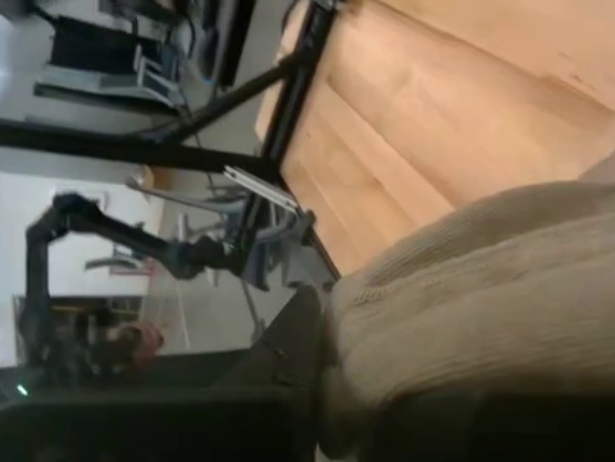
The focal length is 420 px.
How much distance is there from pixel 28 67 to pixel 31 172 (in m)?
1.228

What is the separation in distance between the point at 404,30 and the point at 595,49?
245mm

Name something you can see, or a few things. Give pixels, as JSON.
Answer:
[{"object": "cloth", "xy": [419, 321]}]

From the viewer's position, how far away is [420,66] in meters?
0.497

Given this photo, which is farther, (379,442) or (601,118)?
(601,118)

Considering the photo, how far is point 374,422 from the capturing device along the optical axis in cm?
6.6

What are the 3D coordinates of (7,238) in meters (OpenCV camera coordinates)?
(-3.420, 0.079, 4.521)

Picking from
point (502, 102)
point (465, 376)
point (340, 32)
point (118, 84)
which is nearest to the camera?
point (465, 376)

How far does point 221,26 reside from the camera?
1.007 metres

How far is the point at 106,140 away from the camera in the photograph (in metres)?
0.662

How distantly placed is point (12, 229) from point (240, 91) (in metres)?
5.061

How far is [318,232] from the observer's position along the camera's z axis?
2.220 ft

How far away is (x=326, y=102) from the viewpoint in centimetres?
68.2

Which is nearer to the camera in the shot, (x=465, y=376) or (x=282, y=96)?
(x=465, y=376)

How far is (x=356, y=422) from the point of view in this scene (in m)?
0.068

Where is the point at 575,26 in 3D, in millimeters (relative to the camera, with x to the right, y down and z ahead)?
(217, -165, 345)

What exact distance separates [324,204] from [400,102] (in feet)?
0.673

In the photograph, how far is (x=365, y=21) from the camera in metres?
0.600
